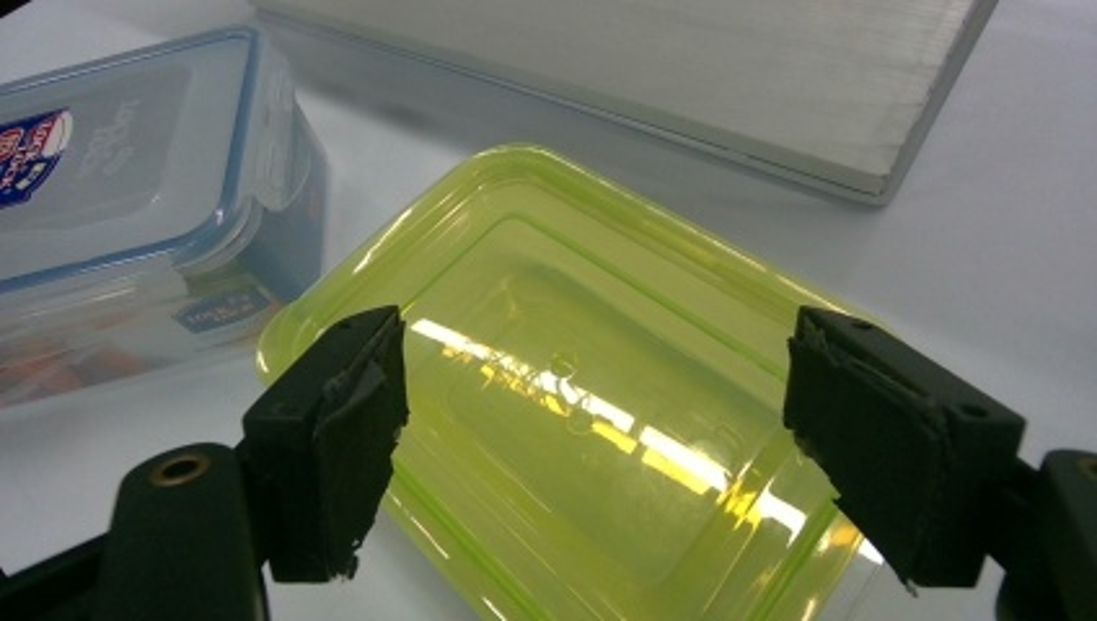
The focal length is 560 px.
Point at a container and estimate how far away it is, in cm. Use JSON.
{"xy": [166, 190], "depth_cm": 18.6}
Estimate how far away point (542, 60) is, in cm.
27.7
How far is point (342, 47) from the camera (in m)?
0.33
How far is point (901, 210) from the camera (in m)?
0.21
